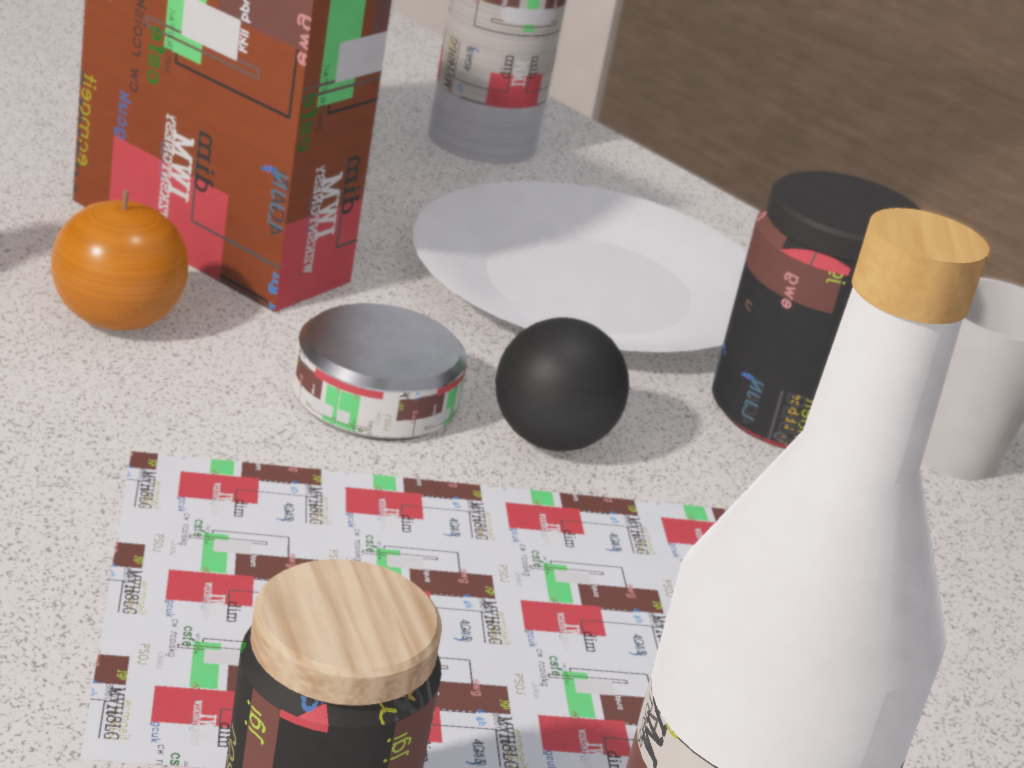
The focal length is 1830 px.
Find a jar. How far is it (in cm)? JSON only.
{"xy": [336, 671], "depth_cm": 57.3}
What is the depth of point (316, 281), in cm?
100.9
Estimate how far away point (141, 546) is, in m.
0.789
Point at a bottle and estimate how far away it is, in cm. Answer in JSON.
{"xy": [827, 545], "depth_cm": 47.4}
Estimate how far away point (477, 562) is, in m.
0.823
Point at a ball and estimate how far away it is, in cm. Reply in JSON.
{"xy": [562, 384], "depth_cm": 87.6}
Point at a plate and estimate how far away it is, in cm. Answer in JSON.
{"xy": [584, 261], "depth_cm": 110.6}
